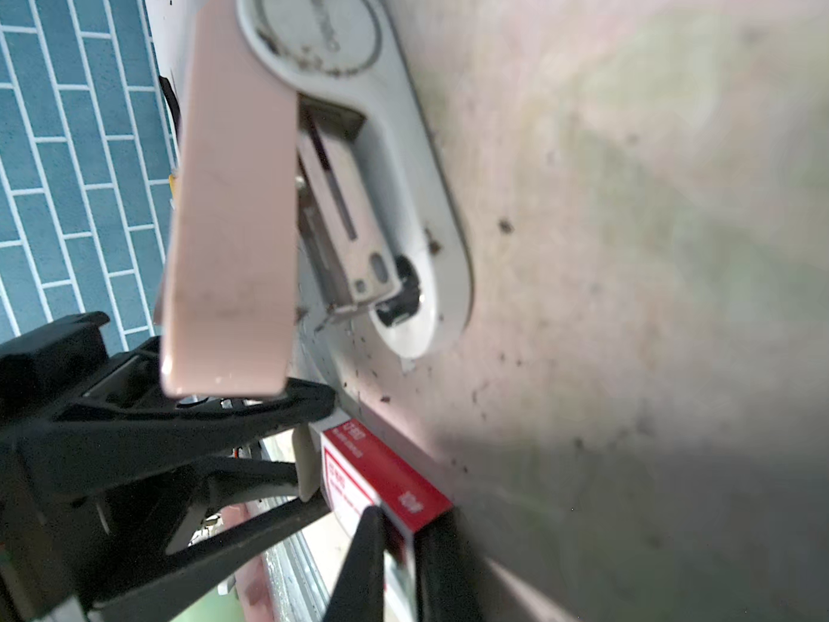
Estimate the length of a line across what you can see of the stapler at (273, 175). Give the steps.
Actual size: about 3.9 cm
Edge pixels: (178, 176), (440, 174)
Size in the image = sqrt((440 - 178)^2 + (176 - 174)^2) = 262 px
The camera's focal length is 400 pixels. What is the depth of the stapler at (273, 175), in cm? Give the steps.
Depth = focal length * actual size / size in the image = 400 * 3.9 / 262 = 6.0 cm
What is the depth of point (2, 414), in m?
0.11
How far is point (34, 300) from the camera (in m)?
0.60
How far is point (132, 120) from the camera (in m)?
0.61
